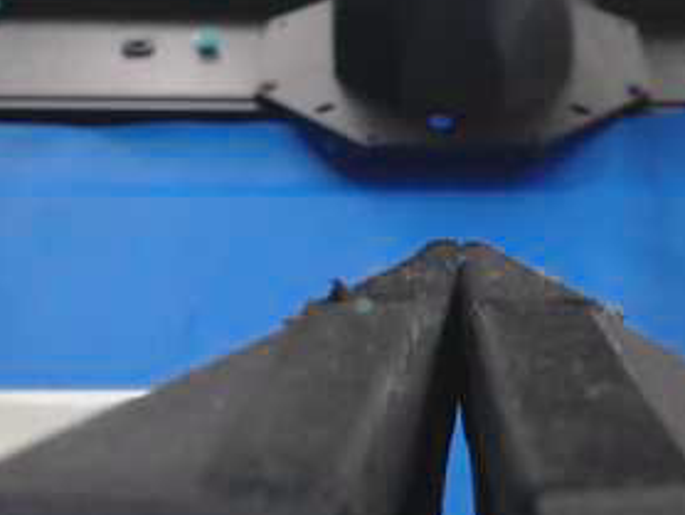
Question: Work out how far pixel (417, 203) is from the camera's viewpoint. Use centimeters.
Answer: That's 71.8 centimeters.

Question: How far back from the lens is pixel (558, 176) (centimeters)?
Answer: Close to 73.9 centimeters.

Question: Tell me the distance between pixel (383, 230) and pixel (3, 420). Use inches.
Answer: Estimated: 8.8 inches.

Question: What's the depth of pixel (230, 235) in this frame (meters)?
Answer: I'd say 0.699 meters.

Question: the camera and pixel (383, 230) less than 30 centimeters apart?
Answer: no

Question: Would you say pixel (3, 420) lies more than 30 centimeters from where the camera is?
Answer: yes

